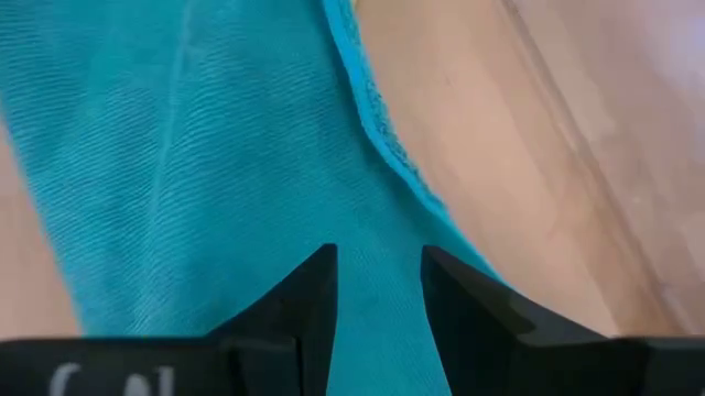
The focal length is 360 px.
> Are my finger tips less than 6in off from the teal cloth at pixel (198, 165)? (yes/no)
Yes
